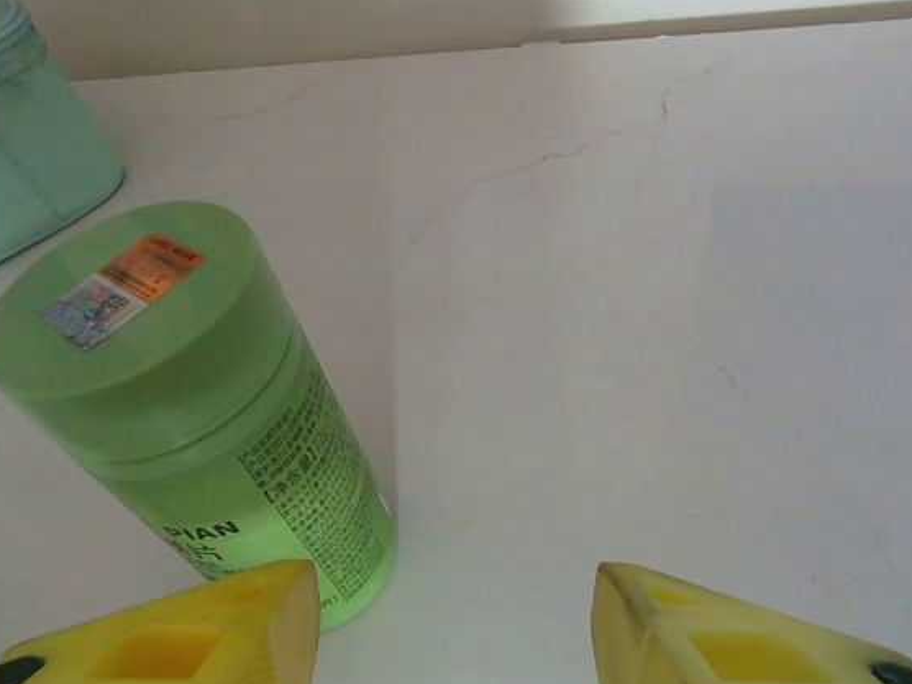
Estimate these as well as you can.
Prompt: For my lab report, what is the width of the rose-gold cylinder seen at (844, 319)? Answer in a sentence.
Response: There isn't a rose-gold cylinder in this view.

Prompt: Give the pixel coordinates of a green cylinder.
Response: (189, 396)

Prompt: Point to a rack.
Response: I can't find the rack in this picture.

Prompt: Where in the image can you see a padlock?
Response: There isn't a padlock in this view.

